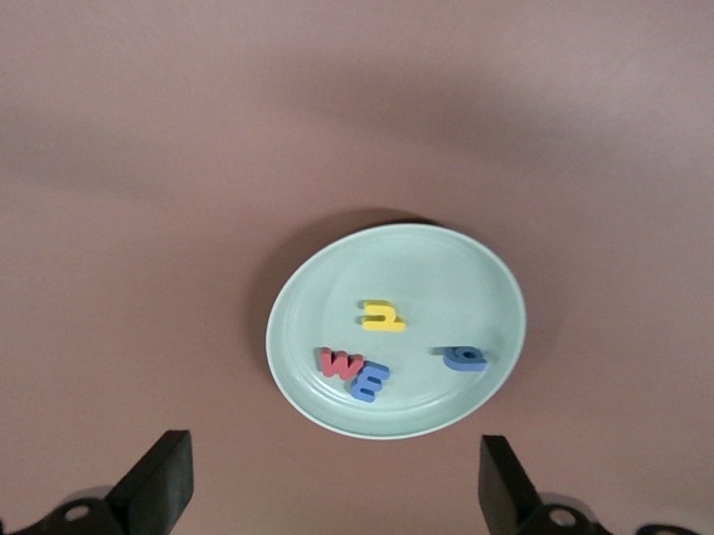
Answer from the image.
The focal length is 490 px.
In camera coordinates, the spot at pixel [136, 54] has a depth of 29.5 cm.
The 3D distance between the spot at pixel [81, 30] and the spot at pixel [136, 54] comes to 3.1 cm.
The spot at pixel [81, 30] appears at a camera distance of 28.7 cm.
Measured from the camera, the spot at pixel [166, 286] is 36.5 cm away.
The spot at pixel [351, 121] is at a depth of 32.3 cm.
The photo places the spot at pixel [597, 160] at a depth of 34.9 cm.
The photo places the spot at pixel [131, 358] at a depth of 39.1 cm.
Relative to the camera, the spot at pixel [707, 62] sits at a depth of 32.4 cm.
